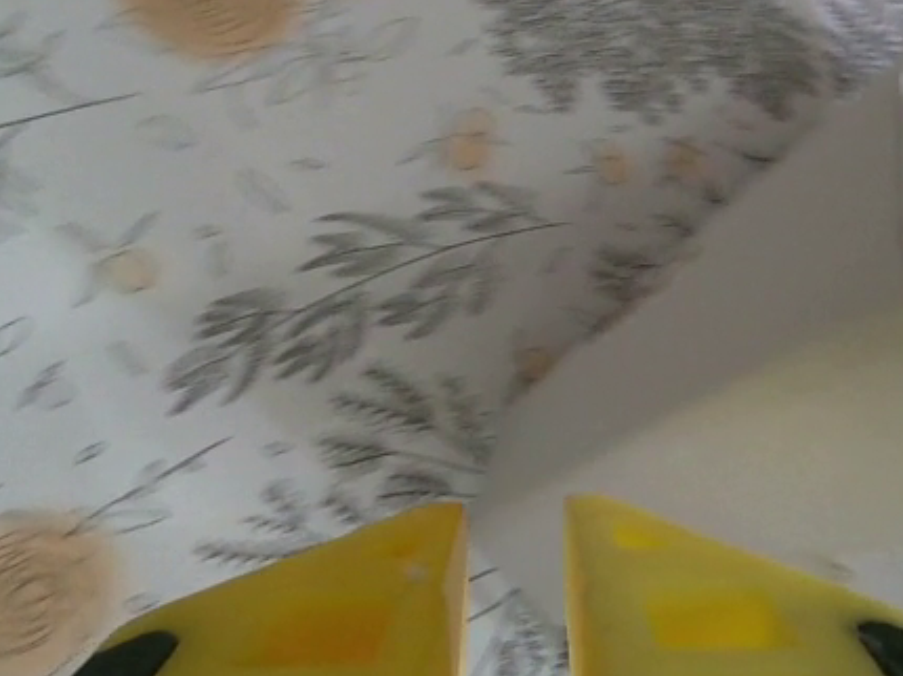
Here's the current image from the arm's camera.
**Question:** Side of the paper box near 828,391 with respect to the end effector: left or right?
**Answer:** right

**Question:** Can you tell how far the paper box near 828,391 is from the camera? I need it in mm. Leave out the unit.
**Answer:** 88

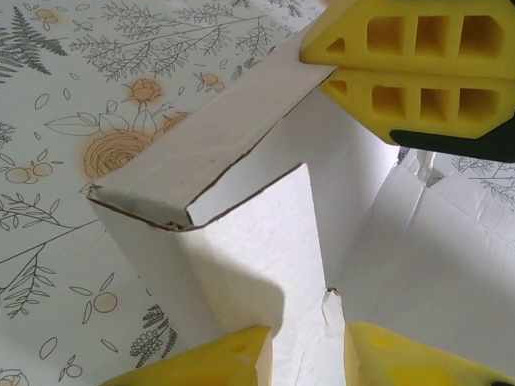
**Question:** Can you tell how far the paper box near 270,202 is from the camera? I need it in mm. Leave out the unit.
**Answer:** 80

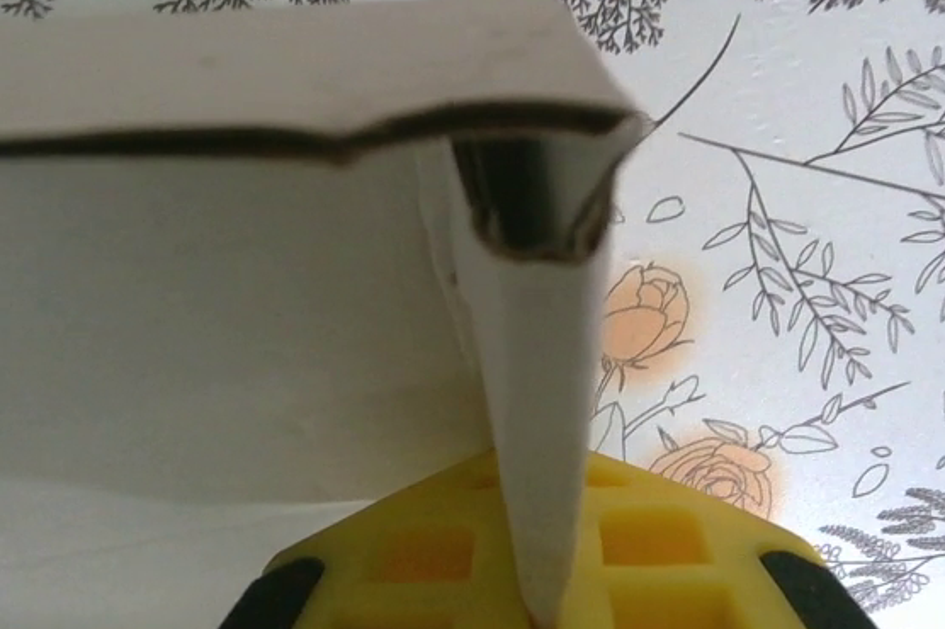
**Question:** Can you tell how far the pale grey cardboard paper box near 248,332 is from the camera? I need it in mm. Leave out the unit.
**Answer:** 106

